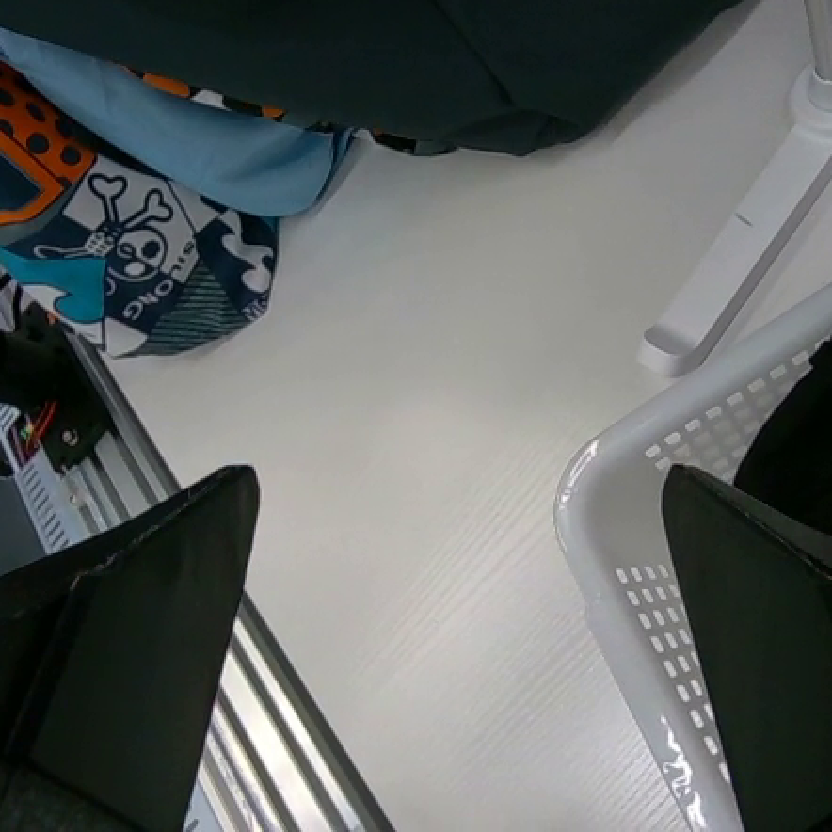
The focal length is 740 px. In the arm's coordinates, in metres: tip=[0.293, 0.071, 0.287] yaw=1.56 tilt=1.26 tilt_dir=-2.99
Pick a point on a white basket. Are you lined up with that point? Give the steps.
White basket: pixel (704, 422)
Where the gripper would land if it went straight down: (693, 587)
Error right in the picture ≈ 0.025 m
Error up in the picture ≈ 0.062 m
Picture right, in the arm's axes = (cos(yaw), sin(yaw)) = (cos(1.56), sin(1.56)) = (0.011, 1.000)
Picture up, in the arm's axes = (-sin(yaw), cos(yaw)) = (-1.000, 0.011)
Move = error right × picture right + error up × picture up = 0.025 × (0.011, 1.000) + 0.062 × (-1.000, 0.011) = (-0.062, 0.026) m
Goal = tip + move = (0.293, 0.071) + (-0.062, 0.026) = (0.231, 0.097) m
Distance to move = √((-0.062)² + 0.026²) = 0.067 m
Lined up (within 0.02 m)? 0.067 ≥ 0.02, so no
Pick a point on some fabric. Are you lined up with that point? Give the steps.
Fabric: pixel (494, 40)
Where the gripper would land if it went straight down: (693, 587)
Error right in the picture ≈ -0.056 m
Error up in the picture ≈ 0.282 m
Picture right, in the arm's axes = (cos(yaw), sin(yaw)) = (cos(1.56), sin(1.56)) = (0.011, 1.000)
Picture up, in the arm's axes = (-sin(yaw), cos(yaw)) = (-1.000, 0.011)
Move = error right × picture right + error up × picture up = -0.056 × (0.011, 1.000) + 0.282 × (-1.000, 0.011) = (-0.283, -0.053) m
Goal = tip + move = (0.293, 0.071) + (-0.283, -0.053) = (0.010, 0.018) m
Distance to move = √((-0.283)² + (-0.053)²) = 0.288 m
Lined up (within 0.02 m)? 0.288 ≥ 0.02, so no
